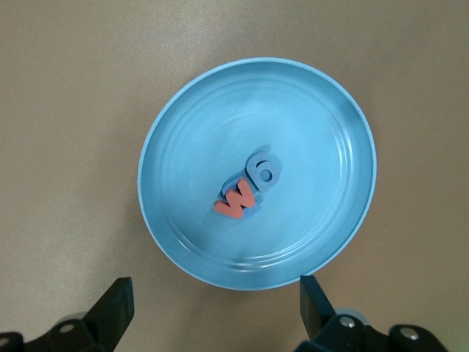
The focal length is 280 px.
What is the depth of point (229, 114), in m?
0.231
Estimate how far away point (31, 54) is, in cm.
20.3
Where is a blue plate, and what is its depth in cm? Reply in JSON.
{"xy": [315, 139], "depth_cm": 24.6}
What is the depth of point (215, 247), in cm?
26.1
